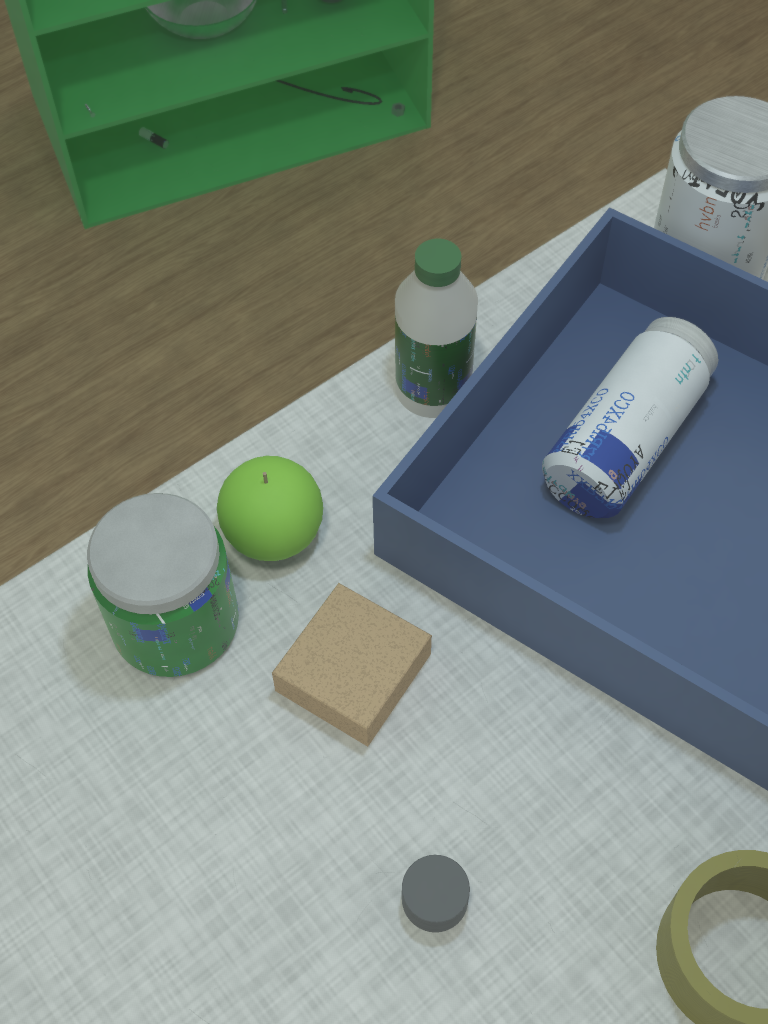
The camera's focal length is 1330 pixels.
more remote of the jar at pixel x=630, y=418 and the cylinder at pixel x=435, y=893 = jar
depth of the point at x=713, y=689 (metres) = 0.765
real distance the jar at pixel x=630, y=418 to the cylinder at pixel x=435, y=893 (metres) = 0.333
